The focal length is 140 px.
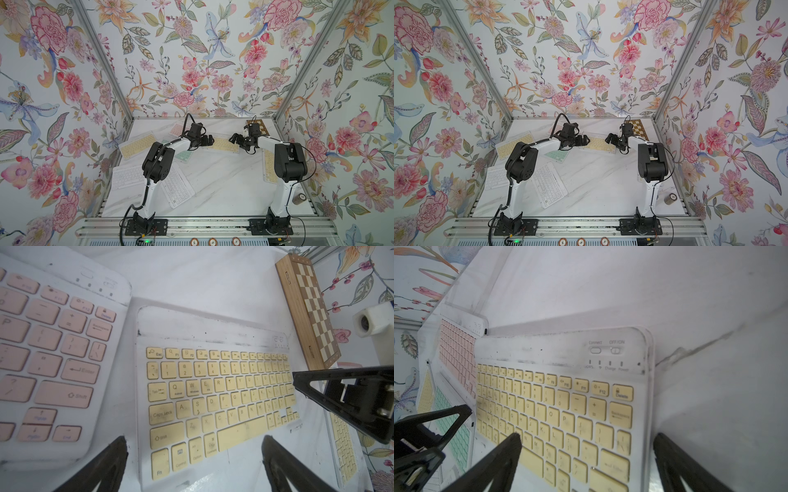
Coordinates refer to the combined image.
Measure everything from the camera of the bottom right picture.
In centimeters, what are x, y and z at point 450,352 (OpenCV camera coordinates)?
(-30.5, -2.6, 30.9)

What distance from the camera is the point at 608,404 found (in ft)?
0.317

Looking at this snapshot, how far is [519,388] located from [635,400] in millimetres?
123

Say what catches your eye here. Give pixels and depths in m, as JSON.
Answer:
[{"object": "keys", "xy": [564, 405], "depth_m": 0.118}]

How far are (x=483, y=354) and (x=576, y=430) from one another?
0.570ft

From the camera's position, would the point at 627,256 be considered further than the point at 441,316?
No

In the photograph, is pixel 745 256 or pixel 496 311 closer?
pixel 745 256

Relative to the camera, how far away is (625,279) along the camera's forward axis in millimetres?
107

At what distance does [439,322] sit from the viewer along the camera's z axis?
37.1 centimetres

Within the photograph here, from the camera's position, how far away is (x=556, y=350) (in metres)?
0.122

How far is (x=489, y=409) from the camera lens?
191 millimetres

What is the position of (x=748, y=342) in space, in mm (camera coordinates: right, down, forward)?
(88, -11, 74)

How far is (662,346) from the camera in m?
0.095

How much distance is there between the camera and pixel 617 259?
0.110 meters

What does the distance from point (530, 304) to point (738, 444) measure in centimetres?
20.7

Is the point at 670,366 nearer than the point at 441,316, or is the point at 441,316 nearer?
the point at 670,366

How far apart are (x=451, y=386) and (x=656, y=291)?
1.406 feet

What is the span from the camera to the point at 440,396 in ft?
1.183
